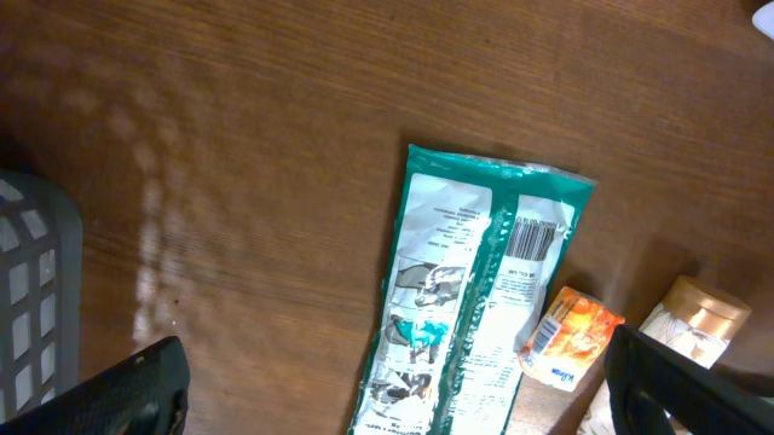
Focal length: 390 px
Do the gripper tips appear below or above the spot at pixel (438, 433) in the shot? Above
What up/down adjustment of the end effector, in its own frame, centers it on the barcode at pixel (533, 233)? 2.6 inches down
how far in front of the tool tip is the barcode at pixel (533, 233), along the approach 7.3 inches
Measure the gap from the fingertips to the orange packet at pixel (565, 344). 9.9 inches
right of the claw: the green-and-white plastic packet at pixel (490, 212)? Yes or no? Yes
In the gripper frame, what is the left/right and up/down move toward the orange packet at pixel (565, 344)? 5.3 inches right; 5.7 inches down
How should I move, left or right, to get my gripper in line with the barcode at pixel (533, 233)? Right
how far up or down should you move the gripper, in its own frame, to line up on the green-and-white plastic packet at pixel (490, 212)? 1.8 inches down
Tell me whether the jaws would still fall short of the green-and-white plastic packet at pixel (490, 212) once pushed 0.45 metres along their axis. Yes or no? No
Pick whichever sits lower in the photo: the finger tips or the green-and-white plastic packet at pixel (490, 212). The finger tips
